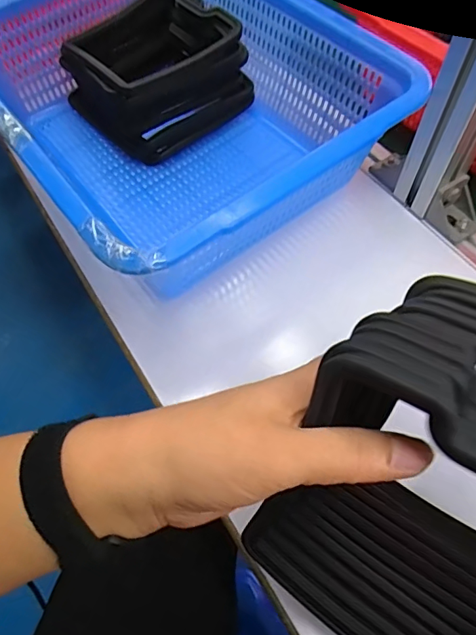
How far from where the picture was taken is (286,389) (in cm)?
21.6

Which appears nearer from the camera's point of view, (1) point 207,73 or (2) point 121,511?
(2) point 121,511

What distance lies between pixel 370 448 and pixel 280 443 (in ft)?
0.112

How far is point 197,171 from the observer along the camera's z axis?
19.92 inches

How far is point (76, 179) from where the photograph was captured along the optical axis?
47.8 centimetres

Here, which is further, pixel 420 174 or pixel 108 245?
pixel 420 174

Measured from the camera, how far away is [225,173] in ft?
1.649

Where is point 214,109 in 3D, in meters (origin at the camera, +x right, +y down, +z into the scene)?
(-0.027, -0.226, 0.514)

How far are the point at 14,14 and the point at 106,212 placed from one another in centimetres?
24.2

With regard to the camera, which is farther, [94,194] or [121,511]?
[94,194]

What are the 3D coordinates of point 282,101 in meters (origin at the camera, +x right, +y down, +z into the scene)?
(0.048, -0.236, 0.520)

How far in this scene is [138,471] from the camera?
0.633 feet

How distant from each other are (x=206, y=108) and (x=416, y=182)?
231 mm

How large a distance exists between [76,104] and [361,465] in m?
0.543

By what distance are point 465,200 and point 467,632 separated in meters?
0.354

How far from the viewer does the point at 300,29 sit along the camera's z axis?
454 millimetres

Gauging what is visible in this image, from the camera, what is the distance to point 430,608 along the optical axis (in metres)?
0.252

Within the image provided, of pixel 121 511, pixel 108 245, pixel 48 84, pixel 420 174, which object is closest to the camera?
pixel 121 511

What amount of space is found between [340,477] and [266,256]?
0.976 ft

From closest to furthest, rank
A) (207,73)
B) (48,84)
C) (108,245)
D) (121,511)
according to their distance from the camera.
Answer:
(121,511)
(108,245)
(207,73)
(48,84)

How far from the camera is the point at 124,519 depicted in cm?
21.2

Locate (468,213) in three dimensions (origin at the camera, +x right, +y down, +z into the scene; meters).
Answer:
(0.215, -0.097, 0.459)

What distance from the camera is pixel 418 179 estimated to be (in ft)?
1.459
